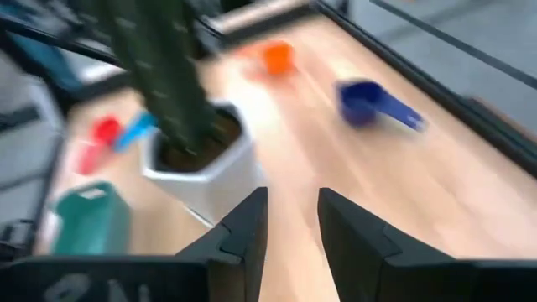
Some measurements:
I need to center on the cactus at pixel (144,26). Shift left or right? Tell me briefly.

Left, judging by the image.

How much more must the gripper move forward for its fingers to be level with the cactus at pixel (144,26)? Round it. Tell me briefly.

Close to 5 in.

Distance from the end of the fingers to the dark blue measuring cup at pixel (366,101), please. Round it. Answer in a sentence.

It measures 16 in.

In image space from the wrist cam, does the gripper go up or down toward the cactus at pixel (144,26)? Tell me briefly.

Up, in the image.

